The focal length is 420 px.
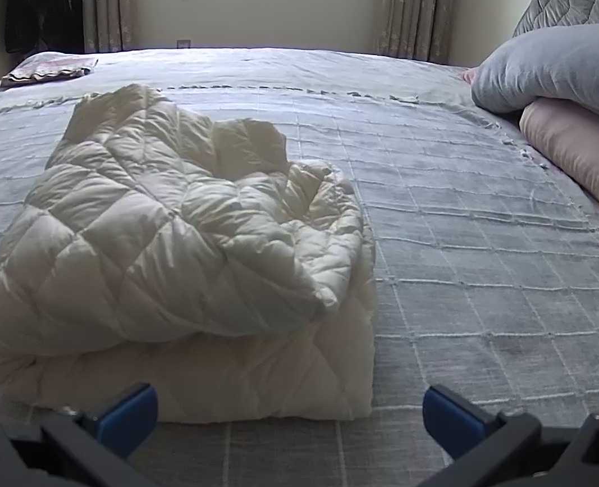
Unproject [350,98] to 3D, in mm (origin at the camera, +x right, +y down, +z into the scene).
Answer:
(119, -344, 937)

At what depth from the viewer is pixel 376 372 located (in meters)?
0.301

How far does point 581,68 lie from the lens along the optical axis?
595mm

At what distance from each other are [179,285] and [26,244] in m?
0.109

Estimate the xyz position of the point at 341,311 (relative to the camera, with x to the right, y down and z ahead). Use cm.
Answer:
(2.7, 4.3, 26.5)

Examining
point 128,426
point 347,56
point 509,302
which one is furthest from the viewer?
point 347,56

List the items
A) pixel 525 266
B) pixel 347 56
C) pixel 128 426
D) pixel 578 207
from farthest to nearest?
pixel 347 56 → pixel 578 207 → pixel 525 266 → pixel 128 426

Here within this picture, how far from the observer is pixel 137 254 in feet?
0.662

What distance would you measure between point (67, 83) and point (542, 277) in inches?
49.15

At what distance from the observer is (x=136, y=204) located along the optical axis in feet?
0.738

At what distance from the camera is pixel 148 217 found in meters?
0.216

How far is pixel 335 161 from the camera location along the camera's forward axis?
2.035ft

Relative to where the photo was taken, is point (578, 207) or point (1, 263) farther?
point (578, 207)

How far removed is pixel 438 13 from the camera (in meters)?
2.283

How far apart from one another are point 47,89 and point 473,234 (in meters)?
1.157

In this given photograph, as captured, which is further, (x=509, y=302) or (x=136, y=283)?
(x=509, y=302)

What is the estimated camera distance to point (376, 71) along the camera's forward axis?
127.3 cm

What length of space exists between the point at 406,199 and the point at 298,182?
9.10 inches

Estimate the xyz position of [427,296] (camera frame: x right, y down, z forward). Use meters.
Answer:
(0.121, 0.048, 0.378)

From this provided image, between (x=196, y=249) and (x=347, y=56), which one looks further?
(x=347, y=56)

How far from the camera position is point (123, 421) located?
9.6cm

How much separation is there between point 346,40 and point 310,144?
2098 mm

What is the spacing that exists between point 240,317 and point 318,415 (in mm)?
99
